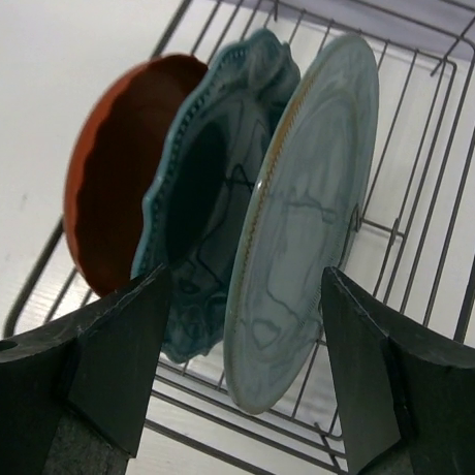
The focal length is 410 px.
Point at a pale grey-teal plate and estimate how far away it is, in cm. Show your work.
Location: (311, 181)
Opposite edges: (239, 406), (359, 37)
Span in the image = sqrt((359 - 239)^2 + (406 - 37)^2) = 388 px
Actual span ≈ 19.2 cm
Depth = focal length * actual span / span in the image = 410 * 19.2 / 388 = 20.3 cm
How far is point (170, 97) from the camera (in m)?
0.248
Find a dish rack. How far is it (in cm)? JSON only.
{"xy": [442, 145], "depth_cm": 39.8}
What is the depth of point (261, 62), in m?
0.225
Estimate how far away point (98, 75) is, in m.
0.404
